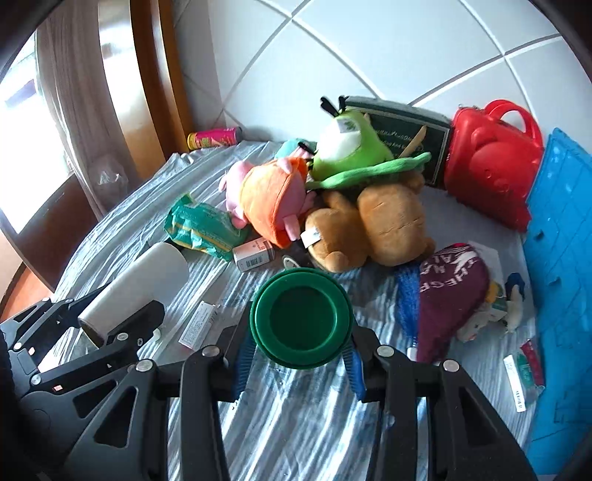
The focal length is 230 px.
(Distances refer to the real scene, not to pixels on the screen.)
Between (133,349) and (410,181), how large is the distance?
1.132ft

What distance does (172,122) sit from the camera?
0.69 metres

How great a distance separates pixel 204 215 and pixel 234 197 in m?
0.06

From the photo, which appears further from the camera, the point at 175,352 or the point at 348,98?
the point at 348,98

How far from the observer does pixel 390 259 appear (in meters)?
0.30

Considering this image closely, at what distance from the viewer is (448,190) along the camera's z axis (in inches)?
18.10

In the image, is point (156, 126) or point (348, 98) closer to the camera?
point (348, 98)

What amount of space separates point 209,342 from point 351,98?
0.62 m

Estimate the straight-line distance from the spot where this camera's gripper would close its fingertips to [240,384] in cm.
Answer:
6.4

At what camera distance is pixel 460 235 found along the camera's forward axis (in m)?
0.38

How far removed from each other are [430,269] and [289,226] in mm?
206

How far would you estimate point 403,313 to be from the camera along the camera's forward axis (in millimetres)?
293

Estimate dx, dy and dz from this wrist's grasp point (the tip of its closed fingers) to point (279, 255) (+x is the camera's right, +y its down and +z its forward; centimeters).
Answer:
(-2.9, -2.8, 25.2)

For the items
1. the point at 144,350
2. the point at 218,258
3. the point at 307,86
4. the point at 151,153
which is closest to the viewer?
the point at 144,350

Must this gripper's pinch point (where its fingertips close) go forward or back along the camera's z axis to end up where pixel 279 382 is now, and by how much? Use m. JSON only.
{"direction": "forward", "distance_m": 0.116}

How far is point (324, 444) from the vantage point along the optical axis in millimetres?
188

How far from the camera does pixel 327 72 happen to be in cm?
49.8

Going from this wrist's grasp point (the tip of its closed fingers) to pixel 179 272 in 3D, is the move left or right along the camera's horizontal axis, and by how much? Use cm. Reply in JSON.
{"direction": "left", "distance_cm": 9.6}

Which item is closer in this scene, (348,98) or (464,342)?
(464,342)

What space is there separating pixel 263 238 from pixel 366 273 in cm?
17.5

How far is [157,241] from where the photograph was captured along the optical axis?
42.8 cm

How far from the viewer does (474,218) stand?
1.361 feet

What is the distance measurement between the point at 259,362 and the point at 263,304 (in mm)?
222

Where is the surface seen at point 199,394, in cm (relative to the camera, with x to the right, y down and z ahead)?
(-2.8, 4.2, 5.3)

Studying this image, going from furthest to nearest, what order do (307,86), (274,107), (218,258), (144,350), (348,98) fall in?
(274,107), (307,86), (348,98), (218,258), (144,350)

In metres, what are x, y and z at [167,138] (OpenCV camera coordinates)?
(-0.531, -0.463, 0.749)

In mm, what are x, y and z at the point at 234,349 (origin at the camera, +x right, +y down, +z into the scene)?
(-23, 37, 78)
